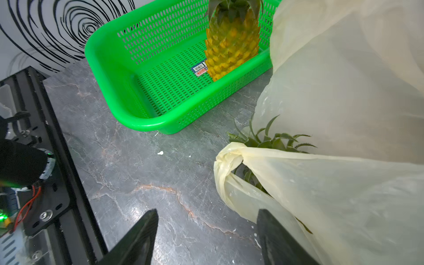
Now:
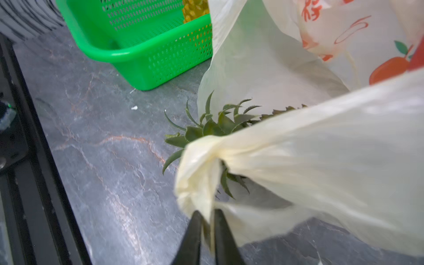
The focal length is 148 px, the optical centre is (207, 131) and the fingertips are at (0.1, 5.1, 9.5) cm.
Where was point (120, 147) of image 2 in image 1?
[150, 197]
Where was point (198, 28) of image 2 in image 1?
[230, 83]
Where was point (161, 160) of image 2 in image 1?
[189, 213]
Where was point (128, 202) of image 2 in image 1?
[162, 258]
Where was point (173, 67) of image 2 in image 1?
[197, 114]
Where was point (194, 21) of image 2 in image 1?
[224, 78]
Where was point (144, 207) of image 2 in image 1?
[177, 264]
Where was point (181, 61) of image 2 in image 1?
[205, 108]
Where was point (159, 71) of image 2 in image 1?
[185, 121]
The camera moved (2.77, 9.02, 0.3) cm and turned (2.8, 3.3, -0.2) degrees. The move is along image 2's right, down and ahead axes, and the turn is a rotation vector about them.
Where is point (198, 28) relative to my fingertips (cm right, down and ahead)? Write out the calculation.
In image 1: (230, 83)
Lens distortion: small
Without the rotation = (230, 83) rotated by (-2.8, -3.3, 0.2) degrees = (221, 91)
Parallax in y = 91 - 28 = 63 px
Pixels from centre = 91 - 131 = -40 px
Depth = (focal length * move down - pixels from centre * move ahead) / parallax = (148 * 9.02 - (-40) * 0.3) / 63 = (1334.96 - (-12)) / 63 = 1346.96 / 63 = 21.4 cm
Right of the camera ≈ -1.3 cm
Down from the camera ≈ -14.0 cm
Offset = (right, down, depth) - fingertips = (-1.3, -14.0, 21.4) - (0.1, 5.1, 9.5) = (-1.4, -19.1, 11.9) cm
Is that point where the fingertips would close? no
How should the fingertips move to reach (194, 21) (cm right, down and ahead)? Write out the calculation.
In image 1: (224, 78)
Lens distortion: small
Without the rotation = (224, 78) rotated by (-2.8, -3.3, 0.2) degrees = (215, 86)
Parallax in y = 86 - 21 = 65 px
Pixels from centre = 86 - 131 = -45 px
Depth = (focal length * move down - pixels from centre * move ahead) / parallax = (148 * 9.02 - (-45) * 0.3) / 65 = (1334.96 - (-13.5)) / 65 = 1348.46 / 65 = 20.7 cm
Right of the camera ≈ -1.9 cm
Down from the camera ≈ -14.5 cm
Offset = (right, down, depth) - fingertips = (-1.9, -14.5, 20.7) - (0.1, 5.1, 9.5) = (-2.0, -19.6, 11.2) cm
Is that point where the fingertips would close? no
